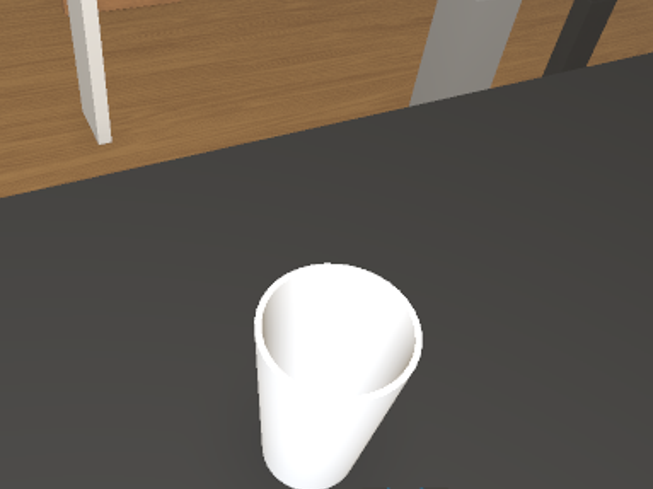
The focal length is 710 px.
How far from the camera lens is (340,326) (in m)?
0.363

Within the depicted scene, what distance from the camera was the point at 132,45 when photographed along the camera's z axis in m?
2.202

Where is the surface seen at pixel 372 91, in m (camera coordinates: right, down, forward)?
(0.146, -0.482, 2.219)

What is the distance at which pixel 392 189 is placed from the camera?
0.550m

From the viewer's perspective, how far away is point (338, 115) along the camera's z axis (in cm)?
211.0

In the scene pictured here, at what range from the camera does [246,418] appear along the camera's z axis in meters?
0.402

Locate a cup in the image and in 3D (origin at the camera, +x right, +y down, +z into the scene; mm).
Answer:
[331,355], at (3, 59, 379)

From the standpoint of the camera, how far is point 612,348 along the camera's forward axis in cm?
47.2

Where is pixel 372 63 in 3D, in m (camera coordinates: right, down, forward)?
(0.153, -0.595, 2.324)

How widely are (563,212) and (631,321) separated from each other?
10.9 cm

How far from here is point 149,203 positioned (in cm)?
50.4

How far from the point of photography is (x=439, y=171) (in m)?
0.573

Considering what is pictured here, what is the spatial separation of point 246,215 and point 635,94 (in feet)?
1.414
